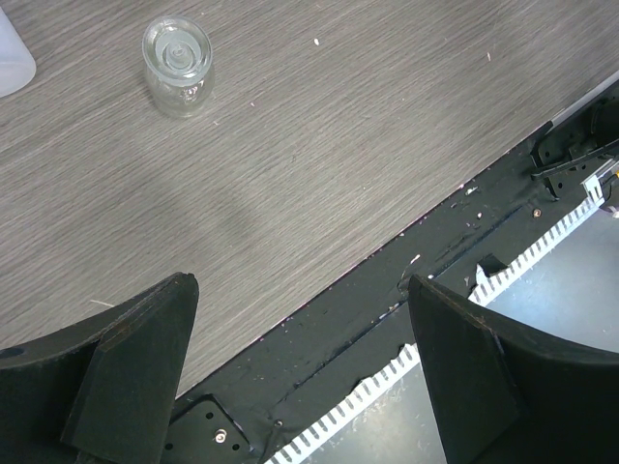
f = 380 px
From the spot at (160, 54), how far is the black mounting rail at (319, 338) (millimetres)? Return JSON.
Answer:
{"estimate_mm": 264}
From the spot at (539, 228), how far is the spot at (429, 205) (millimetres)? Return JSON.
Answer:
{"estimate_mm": 148}
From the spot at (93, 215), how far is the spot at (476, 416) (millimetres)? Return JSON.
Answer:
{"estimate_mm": 292}
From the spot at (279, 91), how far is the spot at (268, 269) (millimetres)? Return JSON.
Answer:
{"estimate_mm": 154}
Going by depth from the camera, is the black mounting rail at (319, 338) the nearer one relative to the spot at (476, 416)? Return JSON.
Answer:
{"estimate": false}
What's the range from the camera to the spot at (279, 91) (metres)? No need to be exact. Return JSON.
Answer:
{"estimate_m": 0.32}
